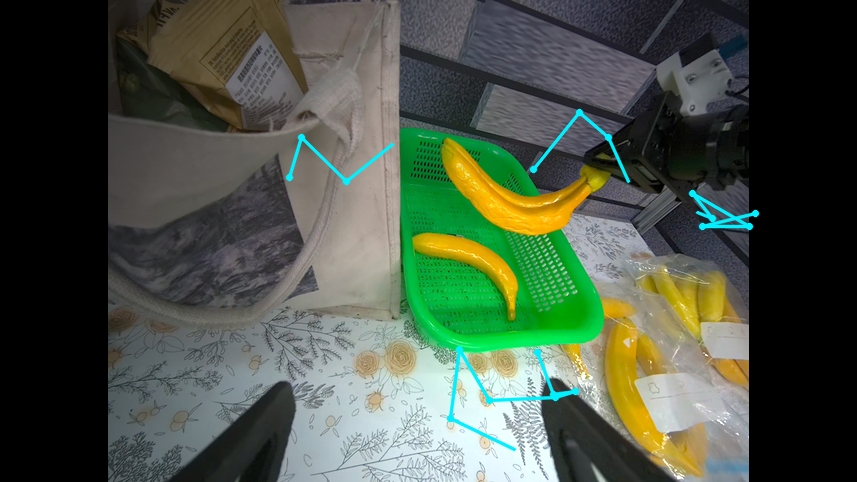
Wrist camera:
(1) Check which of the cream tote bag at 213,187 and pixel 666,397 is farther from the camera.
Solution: pixel 666,397
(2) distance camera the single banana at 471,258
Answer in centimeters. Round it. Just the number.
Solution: 44
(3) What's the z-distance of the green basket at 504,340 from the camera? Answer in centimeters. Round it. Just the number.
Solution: 28
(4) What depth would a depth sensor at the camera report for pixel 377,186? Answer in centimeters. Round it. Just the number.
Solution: 25
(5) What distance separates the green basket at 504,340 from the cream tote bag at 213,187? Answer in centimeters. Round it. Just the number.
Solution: 27
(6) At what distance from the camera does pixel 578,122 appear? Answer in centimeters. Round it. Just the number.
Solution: 55
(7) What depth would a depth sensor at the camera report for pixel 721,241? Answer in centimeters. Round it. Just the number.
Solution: 63
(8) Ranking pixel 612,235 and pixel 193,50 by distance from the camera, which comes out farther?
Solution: pixel 612,235
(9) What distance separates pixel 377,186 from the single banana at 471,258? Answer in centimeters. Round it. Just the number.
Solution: 23
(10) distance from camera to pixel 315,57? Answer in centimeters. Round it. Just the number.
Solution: 20
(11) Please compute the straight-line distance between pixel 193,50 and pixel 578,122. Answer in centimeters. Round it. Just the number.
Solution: 60
